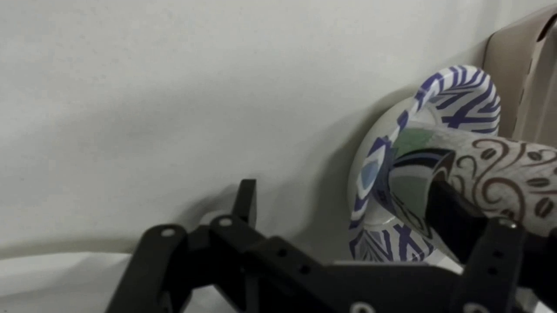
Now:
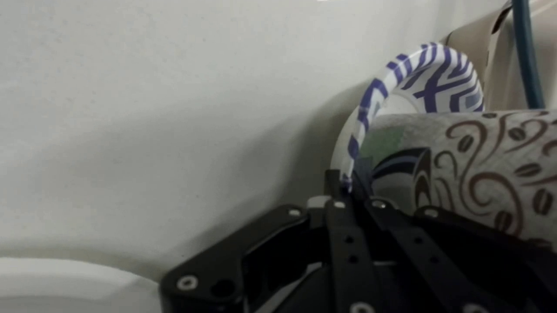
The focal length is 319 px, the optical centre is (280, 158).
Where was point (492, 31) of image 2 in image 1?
[538, 38]
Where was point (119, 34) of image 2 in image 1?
[182, 53]
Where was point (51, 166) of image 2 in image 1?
[120, 172]
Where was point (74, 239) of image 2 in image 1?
[136, 234]
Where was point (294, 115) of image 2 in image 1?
[333, 121]
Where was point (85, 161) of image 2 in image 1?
[148, 167]
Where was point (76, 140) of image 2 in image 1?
[141, 149]
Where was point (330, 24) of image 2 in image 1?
[374, 32]
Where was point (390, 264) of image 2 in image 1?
on the gripper
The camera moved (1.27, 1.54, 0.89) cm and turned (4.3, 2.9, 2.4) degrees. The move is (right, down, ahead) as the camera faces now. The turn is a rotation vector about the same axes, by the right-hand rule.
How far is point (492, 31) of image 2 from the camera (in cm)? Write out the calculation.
Match in image 1: (538, 38)
Lens distortion: small
Corrected for the turn = (538, 38) rotated by (-4.3, -2.9, -2.4) degrees = (502, 59)
Shift in y = 59 − 31 = 28 px
Pixels from centre = 59 − 158 = -99 px
Depth = (focal length × move down − pixels from centre × move ahead) ÷ shift = (319 × 1.54 − (-99) × 0.89) ÷ 28 = (491.26 − (-88.11)) ÷ 28 = 579.37 ÷ 28 = 20.7 cm
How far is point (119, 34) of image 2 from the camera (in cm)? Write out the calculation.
Match in image 1: (182, 53)
Lens distortion: small
Corrected for the turn = (182, 53) rotated by (-4.3, -2.9, -2.4) degrees = (162, 82)
Shift in y = 82 − 34 = 48 px
Pixels from centre = 82 − 158 = -76 px
Depth = (focal length × move down − pixels from centre × move ahead) ÷ shift = (319 × 1.54 − (-76) × 0.89) ÷ 48 = (491.26 − (-67.64)) ÷ 48 = 558.9 ÷ 48 = 11.6 cm
